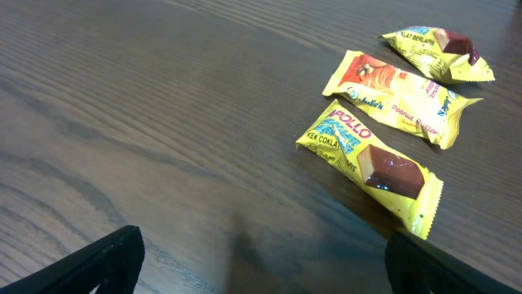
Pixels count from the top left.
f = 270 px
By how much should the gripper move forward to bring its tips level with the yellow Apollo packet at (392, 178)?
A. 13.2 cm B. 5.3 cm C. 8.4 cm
C
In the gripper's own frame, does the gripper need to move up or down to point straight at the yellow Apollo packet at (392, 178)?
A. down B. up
A
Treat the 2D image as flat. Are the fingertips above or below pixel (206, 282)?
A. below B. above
B
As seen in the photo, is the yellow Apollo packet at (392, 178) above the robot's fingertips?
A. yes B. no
A
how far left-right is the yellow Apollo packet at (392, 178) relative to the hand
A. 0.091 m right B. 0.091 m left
A
